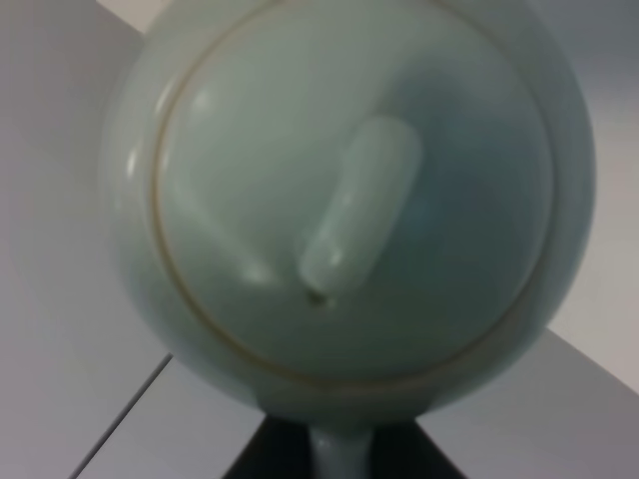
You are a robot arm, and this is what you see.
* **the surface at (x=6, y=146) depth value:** 41.3 centimeters
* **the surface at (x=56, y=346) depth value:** 41.6 centimeters
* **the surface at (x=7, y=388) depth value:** 41.9 centimeters
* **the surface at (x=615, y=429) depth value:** 35.3 centimeters
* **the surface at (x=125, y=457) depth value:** 41.7 centimeters
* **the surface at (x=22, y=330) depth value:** 41.6 centimeters
